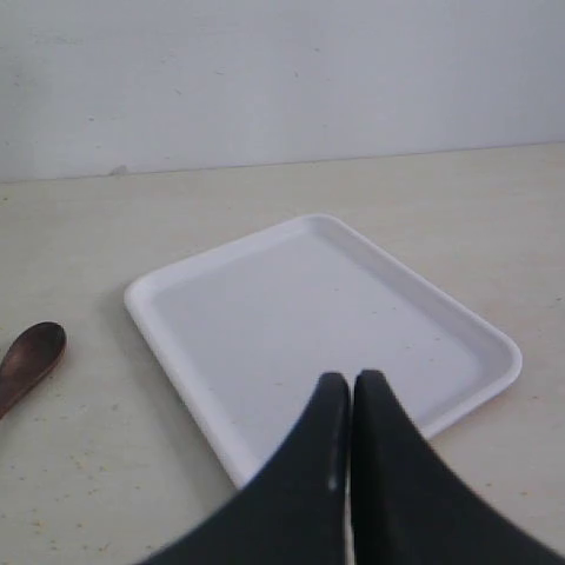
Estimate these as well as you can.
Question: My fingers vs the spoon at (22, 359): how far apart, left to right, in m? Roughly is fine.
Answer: 0.22 m to the left

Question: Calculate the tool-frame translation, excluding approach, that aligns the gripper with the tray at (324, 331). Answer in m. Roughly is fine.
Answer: 0.02 m to the left / 0.12 m down

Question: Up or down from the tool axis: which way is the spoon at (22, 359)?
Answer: down

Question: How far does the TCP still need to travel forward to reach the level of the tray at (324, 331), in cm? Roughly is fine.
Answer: around 27 cm

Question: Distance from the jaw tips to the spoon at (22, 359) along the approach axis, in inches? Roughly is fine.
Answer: around 10 in

